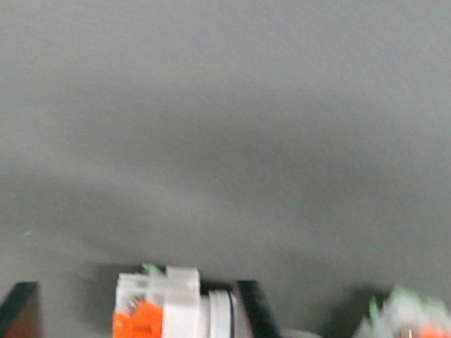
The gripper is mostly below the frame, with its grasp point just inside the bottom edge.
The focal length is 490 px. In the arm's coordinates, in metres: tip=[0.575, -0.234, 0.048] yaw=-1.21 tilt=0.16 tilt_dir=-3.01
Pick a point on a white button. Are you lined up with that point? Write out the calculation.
White button: at (165, 325)
Spot straight below the gripper: (149, 249)
Offset right in the picture ≈ 0.008 m
Offset up in the picture ≈ -0.019 m
Picture right, in the arm's axes = (cos(yaw), sin(yaw)) = (cos(-1.21), sin(-1.21)) = (0.353, -0.936)
Picture up, in the arm's axes = (-sin(yaw), cos(yaw)) = (0.936, 0.353)
Move = offset right × picture right + offset up × picture up = 0.008 × (0.353, -0.936) + (-0.019) × (0.936, 0.353) = (-0.015, -0.014) m
New position = tip + move = (0.575, -0.234) + (-0.015, -0.014) = (0.560, -0.248) m
Distance to move = √((-0.015)² + (-0.014)²) = 0.021 m
Lined up (within 0.02 m)? 0.021 ≥ 0.02, so no
